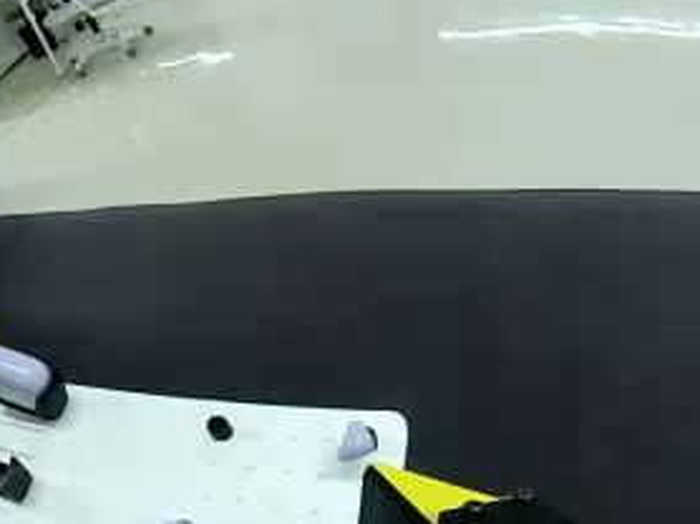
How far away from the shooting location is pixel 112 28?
310.1cm

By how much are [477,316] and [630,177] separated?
4.611 ft

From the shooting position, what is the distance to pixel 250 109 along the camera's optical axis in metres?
2.037

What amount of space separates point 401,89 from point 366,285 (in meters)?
1.747

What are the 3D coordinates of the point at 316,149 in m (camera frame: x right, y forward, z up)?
(-0.104, 1.765, 0.373)

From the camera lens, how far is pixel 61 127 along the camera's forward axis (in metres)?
2.326

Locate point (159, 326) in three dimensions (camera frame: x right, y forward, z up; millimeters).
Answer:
(-127, 341, -44)

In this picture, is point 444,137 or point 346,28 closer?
point 444,137

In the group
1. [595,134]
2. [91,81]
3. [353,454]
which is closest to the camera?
[353,454]

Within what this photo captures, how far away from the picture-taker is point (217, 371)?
31.1 centimetres

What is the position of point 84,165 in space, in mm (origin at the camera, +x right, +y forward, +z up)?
(-1097, 2023, 427)

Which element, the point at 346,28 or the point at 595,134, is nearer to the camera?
the point at 595,134

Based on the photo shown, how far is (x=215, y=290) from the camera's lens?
0.357 m

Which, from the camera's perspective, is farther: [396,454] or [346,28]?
[346,28]

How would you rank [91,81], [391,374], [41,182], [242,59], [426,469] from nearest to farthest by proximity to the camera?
[426,469]
[391,374]
[41,182]
[242,59]
[91,81]

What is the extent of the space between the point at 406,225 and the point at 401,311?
73 mm

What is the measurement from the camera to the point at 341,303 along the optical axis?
33.5cm

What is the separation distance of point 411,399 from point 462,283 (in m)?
0.085

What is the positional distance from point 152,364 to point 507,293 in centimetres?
22.9

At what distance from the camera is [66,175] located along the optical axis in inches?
78.46

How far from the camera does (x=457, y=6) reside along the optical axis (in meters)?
2.414

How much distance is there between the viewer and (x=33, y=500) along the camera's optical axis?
252 millimetres

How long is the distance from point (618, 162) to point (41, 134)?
2556 mm
